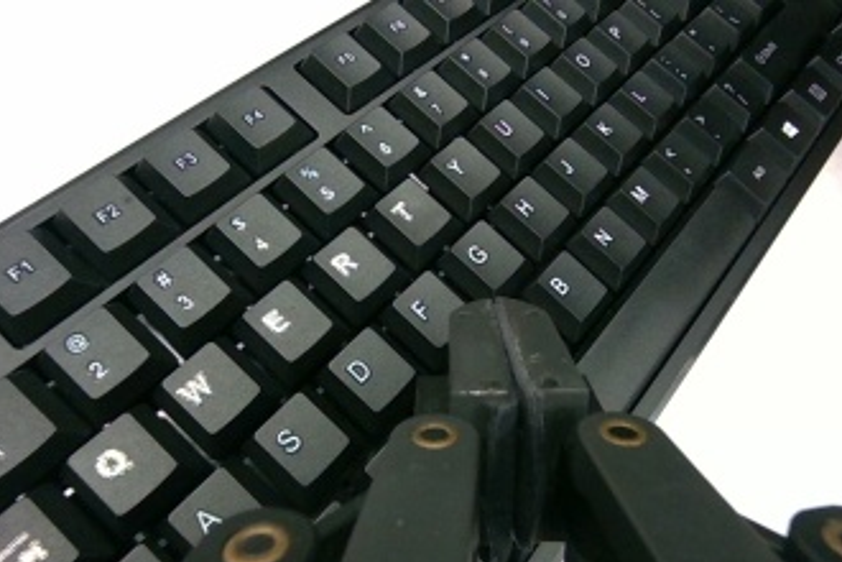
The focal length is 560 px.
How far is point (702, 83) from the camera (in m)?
0.172
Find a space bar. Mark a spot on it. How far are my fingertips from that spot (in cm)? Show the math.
Where the fingertips would meet: pixel (496, 343), depth ≈ 11.4 cm
Space bar: pixel (618, 364), depth ≈ 12.8 cm
Forward = object depth − fingertip depth = 12.8 − 11.4 = 1.4 cm
Right of the fingertips ≈ 3.0 cm
Down from the fingertips ≈ 0.6 cm
Total distance = √(forward² + right² + down²) = √(1.4² + 3.0² + 0.6²) = 3.4 cm
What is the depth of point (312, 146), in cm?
13.1
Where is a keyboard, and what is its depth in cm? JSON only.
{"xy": [560, 154], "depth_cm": 14.4}
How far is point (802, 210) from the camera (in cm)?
18.4
